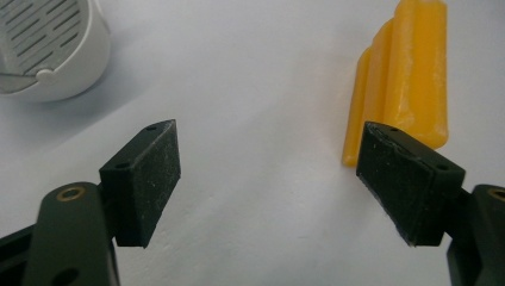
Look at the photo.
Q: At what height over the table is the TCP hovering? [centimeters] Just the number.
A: 8.4
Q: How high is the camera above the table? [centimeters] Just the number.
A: 18.1
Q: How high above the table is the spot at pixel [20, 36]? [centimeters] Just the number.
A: 3.1
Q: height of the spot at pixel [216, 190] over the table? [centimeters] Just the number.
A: 0.0
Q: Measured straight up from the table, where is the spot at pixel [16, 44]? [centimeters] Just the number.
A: 3.0
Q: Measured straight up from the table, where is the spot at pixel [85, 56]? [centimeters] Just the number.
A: 3.9
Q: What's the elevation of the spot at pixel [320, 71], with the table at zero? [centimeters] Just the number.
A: 0.0
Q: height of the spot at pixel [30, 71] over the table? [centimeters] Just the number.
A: 3.4
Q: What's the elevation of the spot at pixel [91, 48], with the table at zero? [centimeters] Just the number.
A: 4.1
